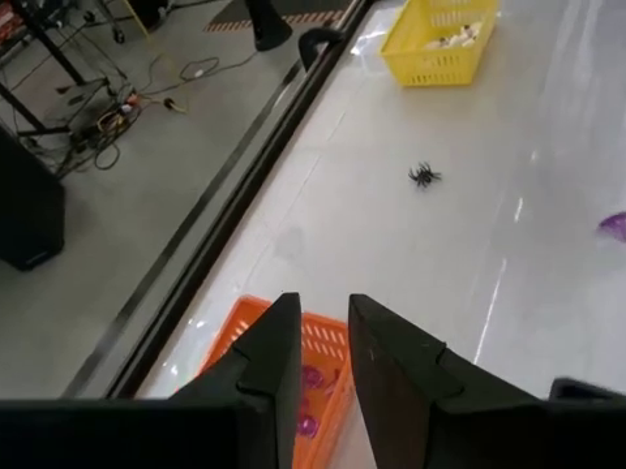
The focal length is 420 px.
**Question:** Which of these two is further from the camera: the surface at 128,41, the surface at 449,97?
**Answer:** The surface at 128,41

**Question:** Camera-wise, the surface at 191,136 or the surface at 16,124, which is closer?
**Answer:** The surface at 191,136

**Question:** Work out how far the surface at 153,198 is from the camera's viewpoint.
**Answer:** 2.16 metres

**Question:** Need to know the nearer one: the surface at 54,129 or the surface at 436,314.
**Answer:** The surface at 436,314

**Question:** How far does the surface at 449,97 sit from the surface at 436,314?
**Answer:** 0.28 metres

